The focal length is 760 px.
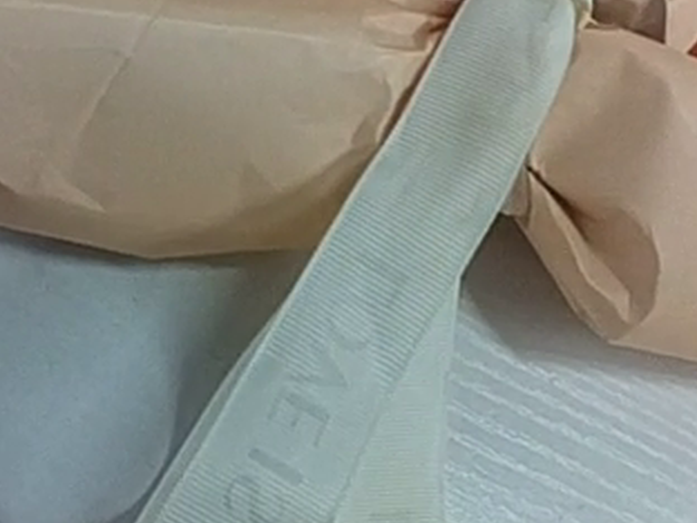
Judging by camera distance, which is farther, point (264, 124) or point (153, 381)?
point (153, 381)

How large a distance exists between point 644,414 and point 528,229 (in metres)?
0.062

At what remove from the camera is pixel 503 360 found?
0.173 m

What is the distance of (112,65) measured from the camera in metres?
0.111

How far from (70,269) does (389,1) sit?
0.087m

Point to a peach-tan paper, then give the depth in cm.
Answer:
(50, 23), 10.4 cm

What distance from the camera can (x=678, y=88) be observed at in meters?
0.138

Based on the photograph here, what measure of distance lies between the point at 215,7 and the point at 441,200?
0.166 ft

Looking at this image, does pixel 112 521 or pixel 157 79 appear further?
pixel 112 521

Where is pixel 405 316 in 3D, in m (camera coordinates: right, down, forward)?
(0.010, 0.009, 0.128)

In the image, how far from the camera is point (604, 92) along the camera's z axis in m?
0.141

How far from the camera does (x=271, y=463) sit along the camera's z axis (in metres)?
0.113

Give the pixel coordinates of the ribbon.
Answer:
(392,316)

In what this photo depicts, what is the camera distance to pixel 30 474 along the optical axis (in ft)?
0.456

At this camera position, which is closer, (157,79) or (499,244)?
(157,79)

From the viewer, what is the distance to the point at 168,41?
113 mm

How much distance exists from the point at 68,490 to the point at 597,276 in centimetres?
11.3

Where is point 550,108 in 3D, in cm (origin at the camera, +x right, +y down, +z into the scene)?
(4.0, -2.9, 14.4)

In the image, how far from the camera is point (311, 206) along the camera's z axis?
0.140m
